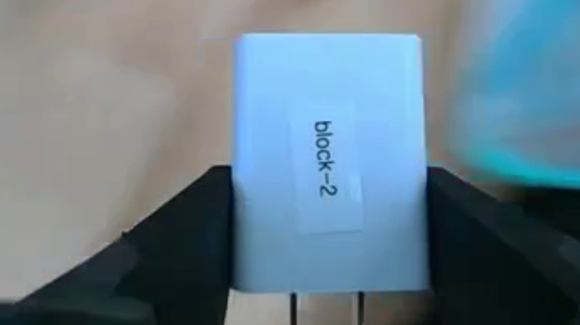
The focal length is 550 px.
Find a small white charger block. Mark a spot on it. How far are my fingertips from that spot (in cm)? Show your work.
Where the fingertips would meet: pixel (330, 196), depth ≈ 10.9 cm
Small white charger block: pixel (327, 133), depth ≈ 9.8 cm
Ahead = object depth − fingertip depth = 9.8 − 10.9 = -1.1 cm
Right of the fingertips ≈ -0.2 cm
Down from the fingertips ≈ -1.3 cm
Distance = √(ahead² + right² + down²) = √((-1.1)² + (-0.2)² + (-1.3)²) = 1.7 cm
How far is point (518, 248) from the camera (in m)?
0.07
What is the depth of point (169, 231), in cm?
7.4
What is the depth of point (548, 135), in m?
0.27
